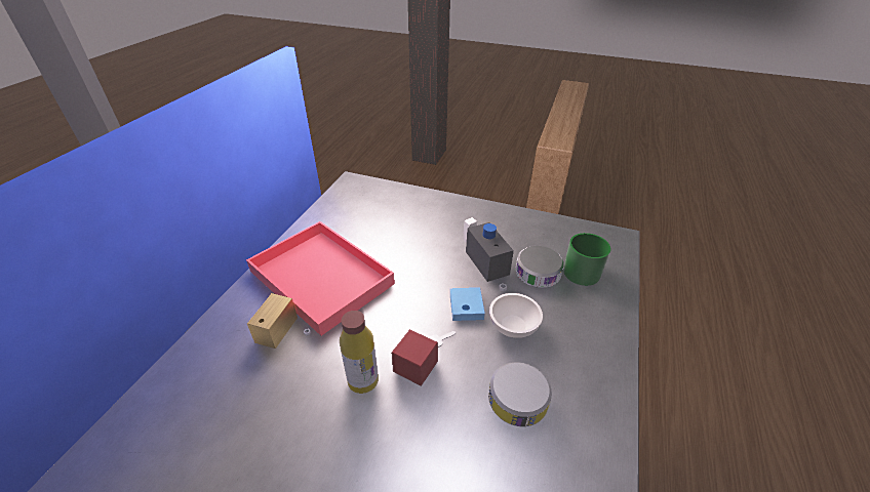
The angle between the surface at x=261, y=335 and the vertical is 0 degrees.
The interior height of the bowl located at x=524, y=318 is 0.031 m.
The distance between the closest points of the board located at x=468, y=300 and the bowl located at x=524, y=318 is 0.011 m.
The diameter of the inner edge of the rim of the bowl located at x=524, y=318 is 0.077 m.
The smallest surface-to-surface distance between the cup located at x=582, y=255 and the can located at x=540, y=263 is 0.006 m.
